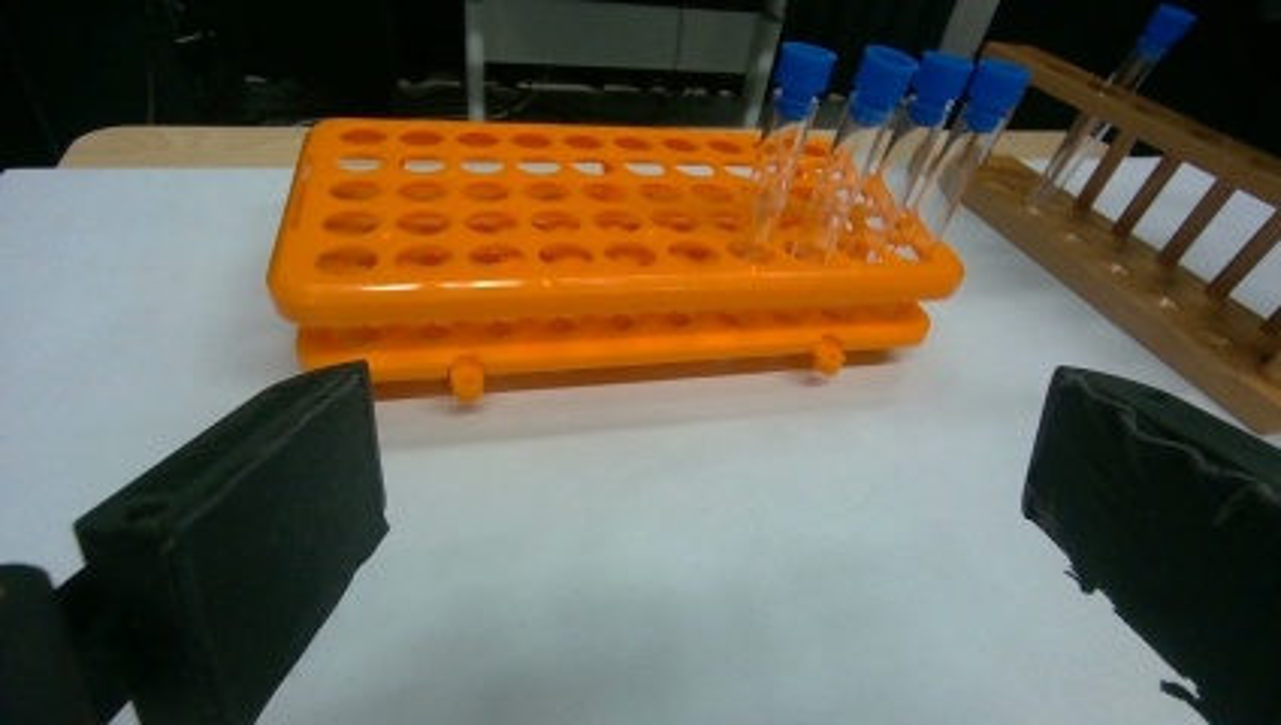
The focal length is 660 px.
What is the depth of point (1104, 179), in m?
0.382
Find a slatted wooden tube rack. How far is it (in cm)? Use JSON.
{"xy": [1216, 339], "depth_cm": 30.6}
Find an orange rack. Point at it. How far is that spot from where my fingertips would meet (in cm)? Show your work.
Where the fingertips would meet: at (696, 407), depth ≈ 11.4 cm
Orange rack: at (500, 249), depth ≈ 21.9 cm
Ahead = object depth - fingertip depth = 21.9 - 11.4 = 10.5 cm
Right of the fingertips ≈ -5.6 cm
Down from the fingertips ≈ -4.6 cm
Total distance = √(ahead² + right² + down²) = √(10.5² + (-5.6)² + (-4.6)²) = 12.8 cm
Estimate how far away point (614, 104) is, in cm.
211.9
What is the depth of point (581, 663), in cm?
16.7
